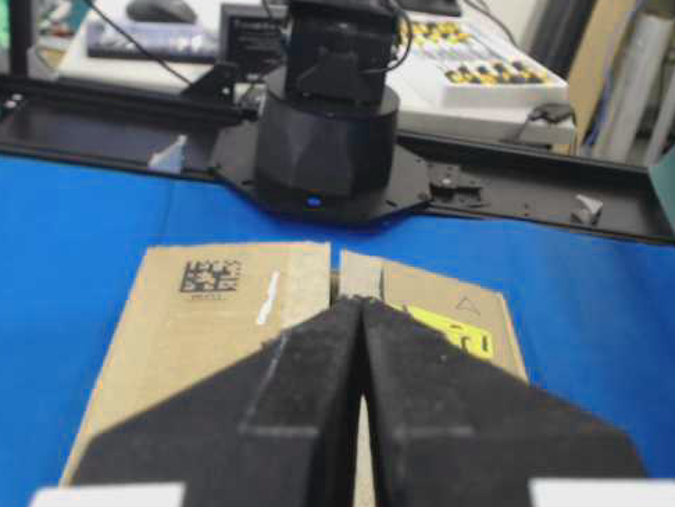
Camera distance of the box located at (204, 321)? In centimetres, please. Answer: Close to 44.1 centimetres.
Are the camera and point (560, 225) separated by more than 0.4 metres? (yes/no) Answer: yes
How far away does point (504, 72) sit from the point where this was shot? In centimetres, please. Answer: Its depth is about 120.0 centimetres.
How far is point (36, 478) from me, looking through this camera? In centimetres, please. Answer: Estimated at 48.5 centimetres.
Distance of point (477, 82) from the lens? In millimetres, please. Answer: It's 1152 millimetres away.
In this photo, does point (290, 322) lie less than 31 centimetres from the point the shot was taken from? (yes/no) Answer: no
